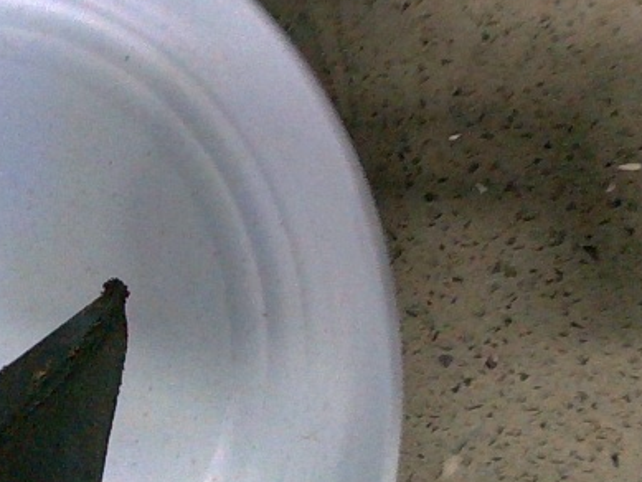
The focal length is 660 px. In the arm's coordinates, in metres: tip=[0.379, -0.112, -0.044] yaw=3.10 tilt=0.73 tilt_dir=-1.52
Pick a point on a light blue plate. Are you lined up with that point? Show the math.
Light blue plate: at (58, 177)
Spot straight below the gripper: (388, 311)
Gap right in the image ~ -0.075 m
Gap up in the image ~ 0.028 m
Image right, in the arm's axes = (cos(yaw), sin(yaw)) = (cos(3.10), sin(3.10)) = (-0.999, 0.042)
Image up, in the arm's axes = (-sin(yaw), cos(yaw)) = (-0.042, -0.999)
Move = gap right * image right + gap up * image up = -0.075 * (-0.999, 0.042) + 0.028 * (-0.042, -0.999) = (0.074, -0.031) m
Goal = tip + move = (0.379, -0.112) + (0.074, -0.031) = (0.453, -0.143) m
Distance to move = sqrt(0.074**2 + (-0.031)**2) = 0.080 m
Lined up (within 0.02 m)? 0.080 >= 0.02, so no
